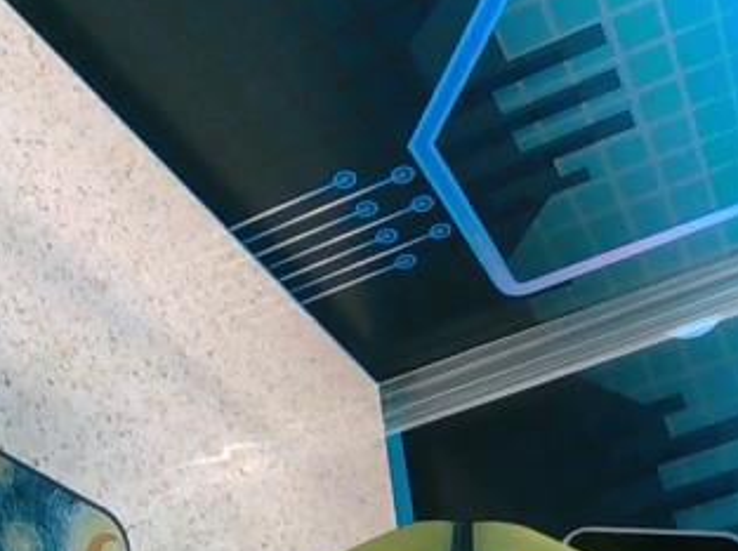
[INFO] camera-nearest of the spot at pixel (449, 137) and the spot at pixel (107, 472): the spot at pixel (107, 472)
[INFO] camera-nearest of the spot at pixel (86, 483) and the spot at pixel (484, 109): the spot at pixel (86, 483)
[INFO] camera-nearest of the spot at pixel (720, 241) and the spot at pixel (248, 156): the spot at pixel (248, 156)
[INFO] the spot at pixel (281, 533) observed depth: 58.0 centimetres
